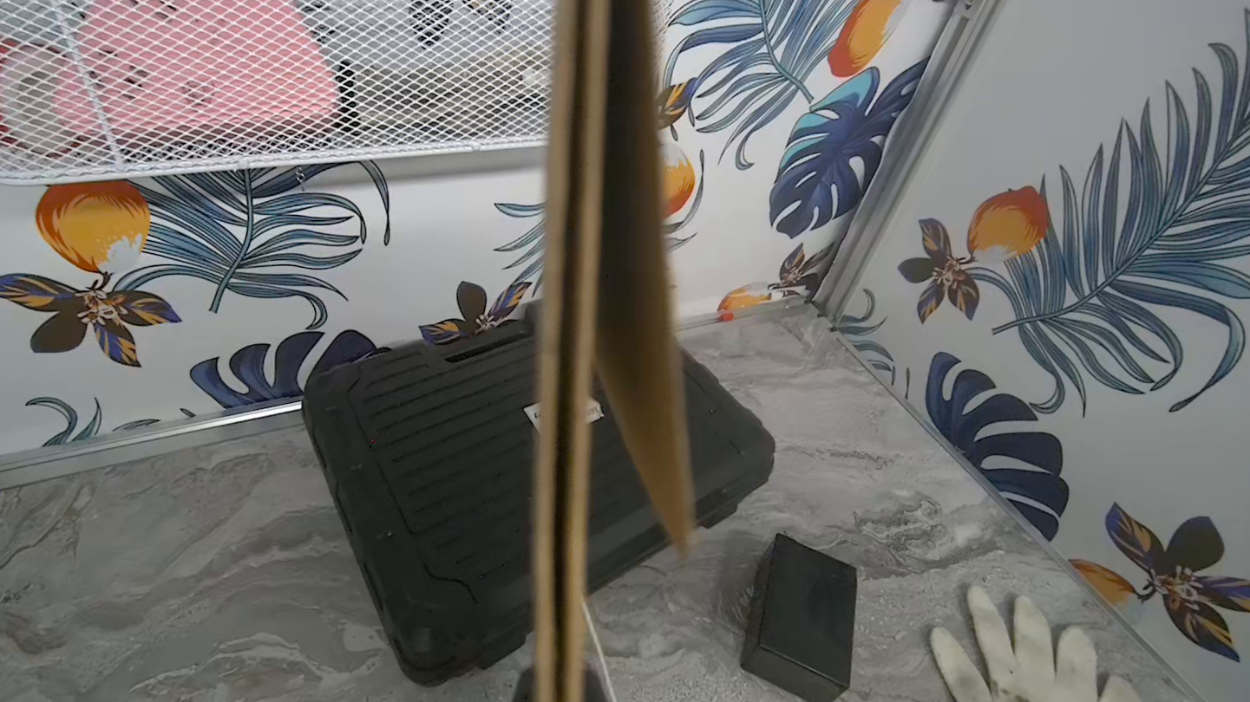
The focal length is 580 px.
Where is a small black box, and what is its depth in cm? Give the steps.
Location: (799, 632)
Edge pixels: (750, 610), (851, 629)
Apparent size = sqrt((851 - 750)^2 + (629 - 610)^2) = 103 px
Physical size ≈ 7.9 cm
Depth = focal length * physical size / apparent size = 580 * 7.9 / 103 = 44.5 cm
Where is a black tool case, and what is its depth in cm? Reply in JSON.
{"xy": [423, 437], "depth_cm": 48.9}
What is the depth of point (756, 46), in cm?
55.6
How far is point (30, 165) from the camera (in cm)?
28.0
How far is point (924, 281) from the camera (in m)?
0.733
